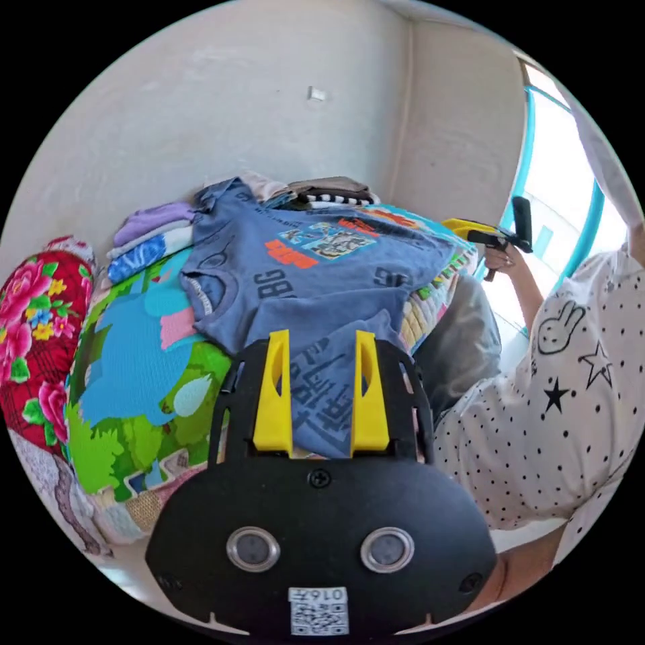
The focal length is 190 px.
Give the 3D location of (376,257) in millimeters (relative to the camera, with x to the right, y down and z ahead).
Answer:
(140, -191, 481)

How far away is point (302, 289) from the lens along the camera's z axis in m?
0.380

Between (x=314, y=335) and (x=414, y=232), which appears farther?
(x=414, y=232)

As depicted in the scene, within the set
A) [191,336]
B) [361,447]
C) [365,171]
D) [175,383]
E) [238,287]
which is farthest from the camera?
[365,171]

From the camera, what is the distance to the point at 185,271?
42.9cm

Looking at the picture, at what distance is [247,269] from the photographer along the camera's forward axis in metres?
0.429

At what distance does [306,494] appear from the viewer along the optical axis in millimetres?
41

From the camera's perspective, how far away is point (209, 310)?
330 millimetres

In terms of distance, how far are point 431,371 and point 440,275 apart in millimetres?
303

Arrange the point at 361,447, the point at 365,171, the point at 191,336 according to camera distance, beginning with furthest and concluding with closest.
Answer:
the point at 365,171, the point at 191,336, the point at 361,447

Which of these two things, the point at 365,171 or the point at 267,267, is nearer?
the point at 267,267

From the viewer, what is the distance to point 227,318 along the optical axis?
318 mm

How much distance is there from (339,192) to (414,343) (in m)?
0.835

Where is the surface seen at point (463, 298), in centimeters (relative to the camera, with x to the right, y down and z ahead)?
(44.5, -9.6, 50.7)

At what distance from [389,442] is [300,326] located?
267 mm

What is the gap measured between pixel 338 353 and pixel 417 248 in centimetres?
47.7

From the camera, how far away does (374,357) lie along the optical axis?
3.78 inches

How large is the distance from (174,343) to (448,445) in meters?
0.545

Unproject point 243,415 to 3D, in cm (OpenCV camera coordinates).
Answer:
(-3.3, 3.5, 6.9)

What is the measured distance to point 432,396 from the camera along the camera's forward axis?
52.6 cm

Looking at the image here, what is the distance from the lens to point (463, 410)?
0.314 m

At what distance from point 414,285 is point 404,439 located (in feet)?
1.366

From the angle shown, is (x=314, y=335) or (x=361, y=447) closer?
(x=361, y=447)
